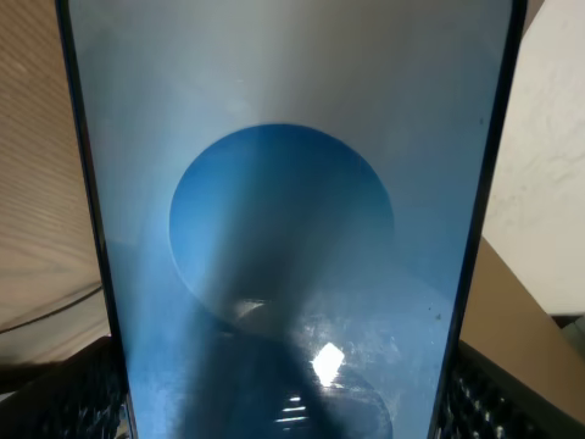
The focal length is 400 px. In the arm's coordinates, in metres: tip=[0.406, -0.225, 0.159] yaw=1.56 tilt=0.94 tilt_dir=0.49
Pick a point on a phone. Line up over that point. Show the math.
Phone: at (289, 120)
Where the gripper would land: (281, 360)
Offset right in the picture ~ 0.023 m
Offset up in the picture ~ 0.042 m
Picture right, in the arm's axes = (cos(yaw), sin(yaw)) = (cos(1.56), sin(1.56)) = (0.011, 1.000)
Picture up, in the arm's axes = (-sin(yaw), cos(yaw)) = (-1.000, 0.011)
Move = offset right * picture right + offset up * picture up = 0.023 * (0.011, 1.000) + 0.042 * (-1.000, 0.011) = (-0.042, 0.023) m
New position = tip + move = (0.406, -0.225) + (-0.042, 0.023) = (0.364, -0.202) m
Distance to move = sqrt((-0.042)**2 + 0.023**2) = 0.048 m
Lined up before the move (within 0.02 m)? 0.048 >= 0.02, so no
